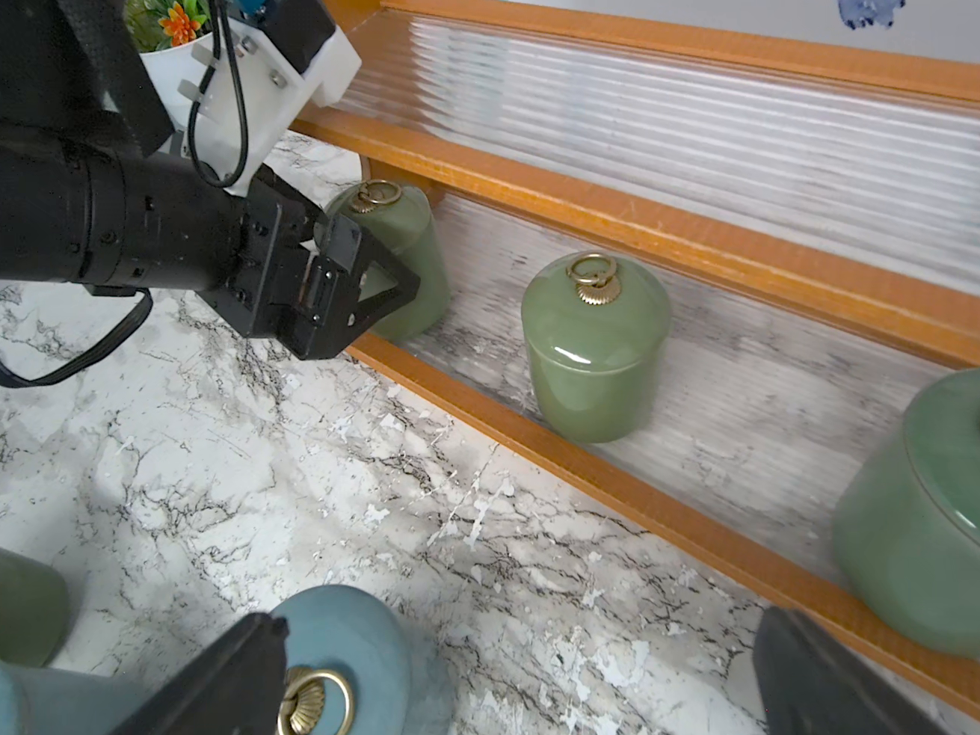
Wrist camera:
Q: How far is the green canister @ (596, 302) from the fingertips, broken down into sideways, up-down and forward-back (centimeters)?
A: Travel 4 cm to the right, 0 cm up and 16 cm forward.
